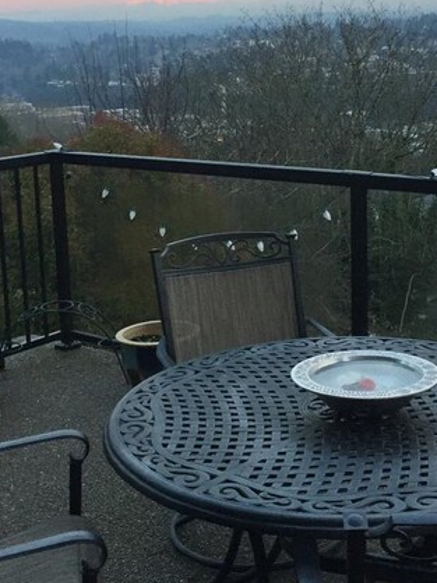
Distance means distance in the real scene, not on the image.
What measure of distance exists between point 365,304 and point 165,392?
1.66 meters

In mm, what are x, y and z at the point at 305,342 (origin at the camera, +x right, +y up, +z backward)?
(266, -153, -2545)

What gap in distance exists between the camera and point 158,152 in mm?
11820

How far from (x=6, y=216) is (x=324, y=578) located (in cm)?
601

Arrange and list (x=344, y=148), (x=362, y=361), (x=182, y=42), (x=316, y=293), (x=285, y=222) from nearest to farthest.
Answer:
1. (x=362, y=361)
2. (x=316, y=293)
3. (x=285, y=222)
4. (x=344, y=148)
5. (x=182, y=42)

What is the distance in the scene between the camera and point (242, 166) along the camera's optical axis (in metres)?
3.73

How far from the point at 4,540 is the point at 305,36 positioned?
1347cm

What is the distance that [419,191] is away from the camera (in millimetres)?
3328

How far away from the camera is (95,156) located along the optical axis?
14.3 ft

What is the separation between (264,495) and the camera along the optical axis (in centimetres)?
165

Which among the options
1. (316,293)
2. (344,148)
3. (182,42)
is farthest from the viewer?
(182,42)

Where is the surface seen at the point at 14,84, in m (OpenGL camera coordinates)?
(-4.08, 4.16, -16.44)

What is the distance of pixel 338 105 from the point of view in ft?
44.8

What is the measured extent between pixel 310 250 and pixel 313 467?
2115 mm

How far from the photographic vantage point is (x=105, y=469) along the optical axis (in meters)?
3.31

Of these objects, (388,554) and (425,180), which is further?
(425,180)

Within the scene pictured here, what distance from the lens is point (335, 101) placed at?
45.0 ft

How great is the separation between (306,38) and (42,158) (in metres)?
11.0

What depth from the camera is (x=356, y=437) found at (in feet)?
6.22

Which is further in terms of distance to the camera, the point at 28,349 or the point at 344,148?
the point at 344,148

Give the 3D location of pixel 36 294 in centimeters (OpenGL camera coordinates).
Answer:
(-121, -1, -569)

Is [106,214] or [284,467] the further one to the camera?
[106,214]

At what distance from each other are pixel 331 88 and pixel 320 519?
12936mm
